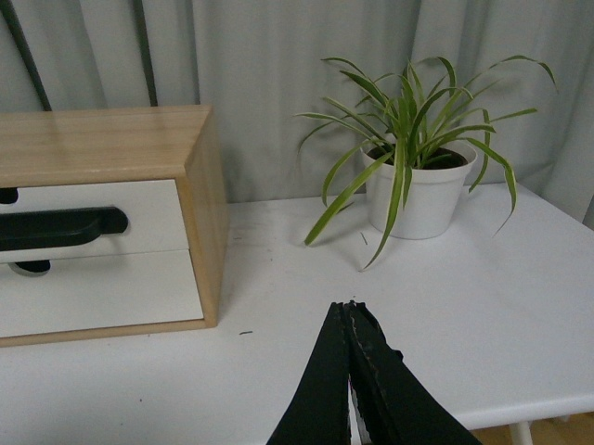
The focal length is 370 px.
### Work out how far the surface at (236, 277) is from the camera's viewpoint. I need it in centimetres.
Roughly 53.6 cm.

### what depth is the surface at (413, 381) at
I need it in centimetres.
Roughly 7.0 cm.

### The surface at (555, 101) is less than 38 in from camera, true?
yes

